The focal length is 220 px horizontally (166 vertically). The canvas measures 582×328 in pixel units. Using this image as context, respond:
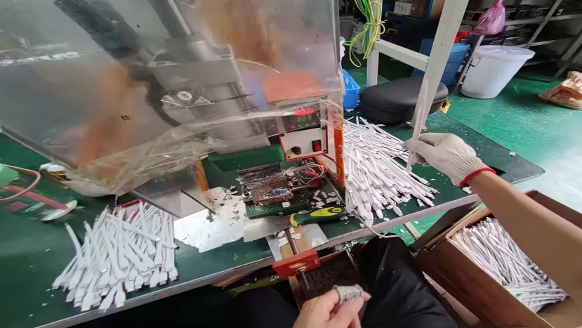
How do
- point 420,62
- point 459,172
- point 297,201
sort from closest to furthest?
point 459,172 < point 297,201 < point 420,62

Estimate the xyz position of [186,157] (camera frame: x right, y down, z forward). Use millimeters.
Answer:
(-108, -9, 264)

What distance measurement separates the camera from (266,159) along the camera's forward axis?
334 millimetres

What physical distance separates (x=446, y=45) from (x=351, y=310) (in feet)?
2.144

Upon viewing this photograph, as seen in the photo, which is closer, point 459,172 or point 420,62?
point 459,172

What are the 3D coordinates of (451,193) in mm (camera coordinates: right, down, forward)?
(357, 86, 436)

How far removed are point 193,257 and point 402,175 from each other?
1.577 ft

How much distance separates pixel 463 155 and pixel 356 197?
0.739 feet

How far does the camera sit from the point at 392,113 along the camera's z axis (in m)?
0.640

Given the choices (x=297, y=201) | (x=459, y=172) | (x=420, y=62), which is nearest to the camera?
(x=459, y=172)

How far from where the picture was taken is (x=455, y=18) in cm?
38.8

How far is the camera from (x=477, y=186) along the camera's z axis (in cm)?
28.0

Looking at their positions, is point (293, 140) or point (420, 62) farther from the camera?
point (420, 62)

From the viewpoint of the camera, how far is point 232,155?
0.333 m

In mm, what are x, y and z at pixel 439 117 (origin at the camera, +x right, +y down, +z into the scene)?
(498, -210, 671)

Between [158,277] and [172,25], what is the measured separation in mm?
481

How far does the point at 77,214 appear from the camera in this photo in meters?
0.598

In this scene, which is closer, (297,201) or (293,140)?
(293,140)

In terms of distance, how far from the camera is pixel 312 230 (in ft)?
1.394

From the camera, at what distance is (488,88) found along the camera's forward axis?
6.117 feet

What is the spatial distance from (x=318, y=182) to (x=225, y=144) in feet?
1.012

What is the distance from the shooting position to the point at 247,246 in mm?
437

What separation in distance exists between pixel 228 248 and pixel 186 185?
23.9 cm
